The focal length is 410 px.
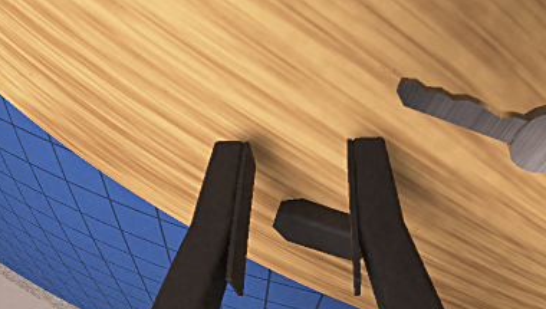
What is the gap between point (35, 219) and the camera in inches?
8.84

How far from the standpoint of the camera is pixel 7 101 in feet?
0.479

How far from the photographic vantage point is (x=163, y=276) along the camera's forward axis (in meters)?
0.213

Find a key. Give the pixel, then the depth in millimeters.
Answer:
(512, 128), 84 millimeters

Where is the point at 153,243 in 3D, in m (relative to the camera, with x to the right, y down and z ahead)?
(-0.057, 0.043, 0.186)

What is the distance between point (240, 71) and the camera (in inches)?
3.89

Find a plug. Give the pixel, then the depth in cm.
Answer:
[315, 227], 12.1 cm

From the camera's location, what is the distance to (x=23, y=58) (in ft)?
0.402

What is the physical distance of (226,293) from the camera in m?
0.203

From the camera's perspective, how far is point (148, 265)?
207 mm

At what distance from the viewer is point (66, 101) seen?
130mm
